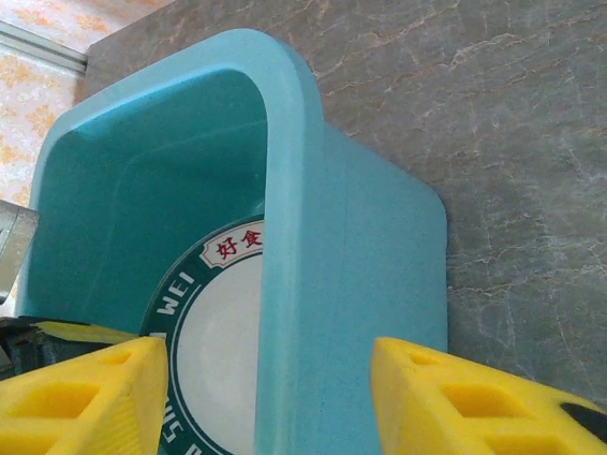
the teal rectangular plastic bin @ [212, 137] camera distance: 24.2 cm.
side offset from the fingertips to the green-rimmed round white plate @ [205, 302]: Left: 3.8 cm.
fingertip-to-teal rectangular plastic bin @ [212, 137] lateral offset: Left: 3.2 cm.
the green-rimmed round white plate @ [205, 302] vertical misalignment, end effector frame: Down: 9.1 cm.
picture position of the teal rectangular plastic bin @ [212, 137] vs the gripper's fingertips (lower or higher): Higher.
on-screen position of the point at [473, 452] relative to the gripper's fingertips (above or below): Below.
